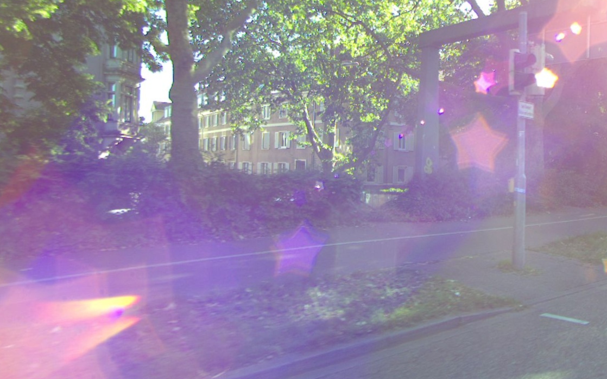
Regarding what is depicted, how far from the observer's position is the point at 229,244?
859 cm

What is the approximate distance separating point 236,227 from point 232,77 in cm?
2699

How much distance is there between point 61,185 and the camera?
8210 millimetres

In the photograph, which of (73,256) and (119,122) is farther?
(119,122)

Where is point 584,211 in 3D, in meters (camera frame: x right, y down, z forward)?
(7.98, 0.62, 14.70)

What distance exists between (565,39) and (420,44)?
377 cm

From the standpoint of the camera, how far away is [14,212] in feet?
29.6

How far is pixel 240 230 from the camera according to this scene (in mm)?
9856

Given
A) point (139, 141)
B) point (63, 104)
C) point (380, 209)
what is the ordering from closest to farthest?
point (139, 141)
point (380, 209)
point (63, 104)

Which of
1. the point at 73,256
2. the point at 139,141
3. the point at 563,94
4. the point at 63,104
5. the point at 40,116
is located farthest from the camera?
the point at 40,116

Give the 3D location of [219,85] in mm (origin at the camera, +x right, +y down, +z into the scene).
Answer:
(-5169, -6278, 33877)

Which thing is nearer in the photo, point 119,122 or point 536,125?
point 536,125

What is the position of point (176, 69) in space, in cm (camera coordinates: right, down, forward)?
(-221, -205, 967)

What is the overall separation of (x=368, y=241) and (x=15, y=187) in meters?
5.26

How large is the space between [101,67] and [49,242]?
2711 cm

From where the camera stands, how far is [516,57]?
723cm

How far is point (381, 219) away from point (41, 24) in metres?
15.6

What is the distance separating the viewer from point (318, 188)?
1101cm

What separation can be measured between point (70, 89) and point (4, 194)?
47.7 feet

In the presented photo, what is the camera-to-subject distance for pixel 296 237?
30.4 ft

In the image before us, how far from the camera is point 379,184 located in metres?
47.5

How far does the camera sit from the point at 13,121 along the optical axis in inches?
1051

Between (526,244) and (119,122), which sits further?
(119,122)
